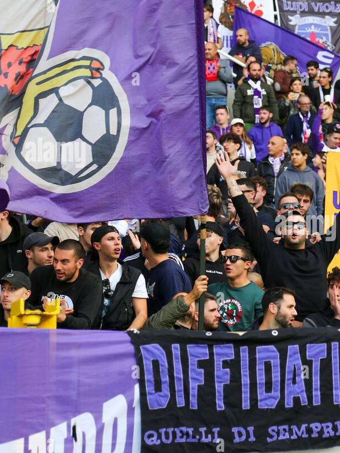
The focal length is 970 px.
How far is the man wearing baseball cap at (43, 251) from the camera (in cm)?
808.6
